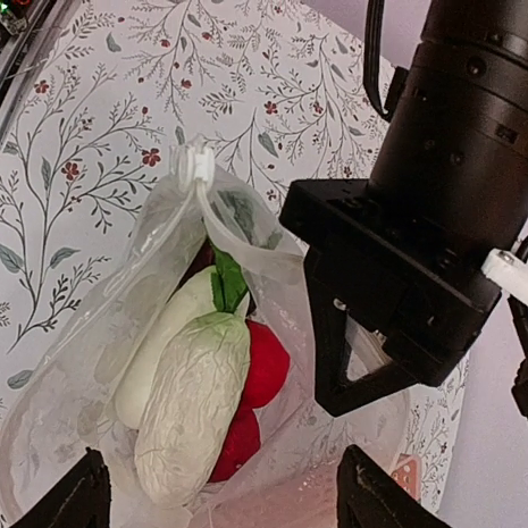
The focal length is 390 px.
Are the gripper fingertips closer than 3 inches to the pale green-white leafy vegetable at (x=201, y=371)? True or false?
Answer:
False.
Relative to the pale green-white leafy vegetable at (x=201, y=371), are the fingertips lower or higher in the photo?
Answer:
Lower.
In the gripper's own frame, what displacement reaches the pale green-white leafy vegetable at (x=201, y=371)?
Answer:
Left: 0.4 inches / down: 2.0 inches / forward: 3.9 inches.
